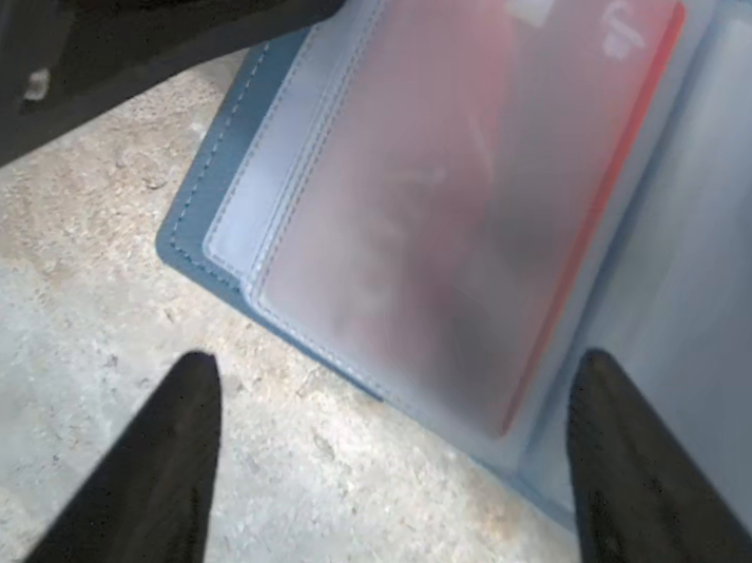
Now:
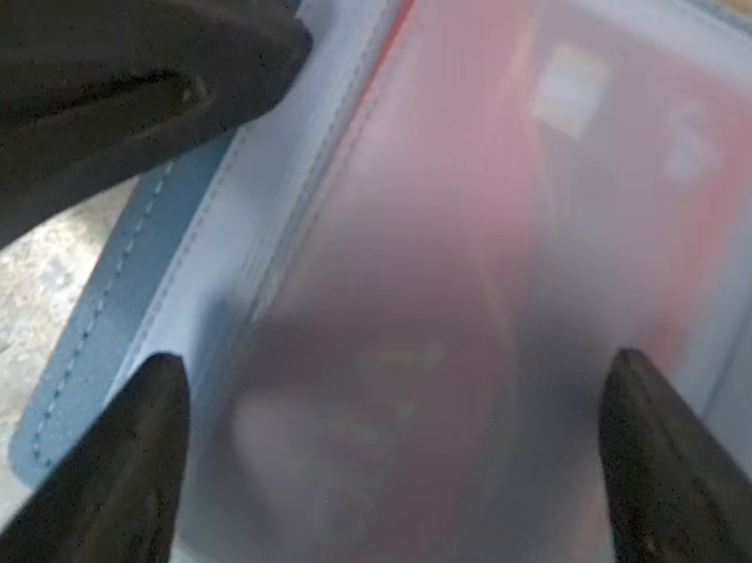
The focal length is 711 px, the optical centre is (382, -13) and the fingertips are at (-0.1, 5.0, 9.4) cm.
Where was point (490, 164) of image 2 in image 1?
[478, 44]
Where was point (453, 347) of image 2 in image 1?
[452, 170]
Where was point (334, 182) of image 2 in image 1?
[371, 59]
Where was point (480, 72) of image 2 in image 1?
out of view
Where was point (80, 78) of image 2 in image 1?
out of view
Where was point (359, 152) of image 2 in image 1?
[387, 37]
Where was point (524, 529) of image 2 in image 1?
[513, 297]
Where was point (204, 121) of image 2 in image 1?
[290, 14]
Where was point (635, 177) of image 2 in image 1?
[580, 53]
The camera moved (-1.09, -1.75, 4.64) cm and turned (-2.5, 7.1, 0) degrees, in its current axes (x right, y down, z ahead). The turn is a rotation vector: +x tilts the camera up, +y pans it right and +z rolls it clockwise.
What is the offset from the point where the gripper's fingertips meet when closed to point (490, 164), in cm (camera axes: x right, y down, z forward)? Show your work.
Match in image 1: (478, 44)
Lens distortion: small
With the camera's turn undone = (478, 44) rotated by (2.5, -7.1, 0) degrees = (389, 12)
Shift in y = 12 - 164 = -152 px
Pixels from centre = 12 - (-13) = 25 px
Depth = (focal length * move down - pixels from centre * move ahead) / shift = (711 * (-1.75) - 25 * 4.64) / (-152) = (-1244.25 - 116) / (-152) = -1360.25 / (-152) = 8.9 cm
Right of the camera = (x - centre x) * depth / focal length = (490 - 382) * 8.9 / 711 = 1.4 cm
Down from the camera = (y - centre y) * depth / focal length = (164 - (-13)) * 8.9 / 711 = 2.2 cm
Offset = (right, down, depth) - fingertips = (1.4, 2.2, 8.9) - (-0.1, 5.0, 9.4) = (1.5, -2.8, -0.5) cm
Would closing now pinch that exact spot? no
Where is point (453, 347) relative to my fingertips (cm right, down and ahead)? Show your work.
Match in image 1: (452, 170)
Lens distortion: small
With the camera's turn undone = (452, 170) rotated by (2.5, -7.1, 0) degrees = (363, 136)
Shift in y = 136 - 347 = -211 px
Pixels from centre = 136 - (-13) = 149 px
Depth = (focal length * move down - pixels from centre * move ahead) / shift = (711 * (-1.75) - 149 * 4.64) / (-211) = (-1244.25 - 691.36) / (-211) = -1935.61 / (-211) = 9.2 cm
Right of the camera ≈ 0.9 cm
Down from the camera ≈ 4.3 cm
Offset = (right, down, depth) - fingertips = (0.9, 4.3, 9.2) - (-0.1, 5.0, 9.4) = (1.0, -0.7, -0.2) cm
Would closing now pinch that exact spot? yes
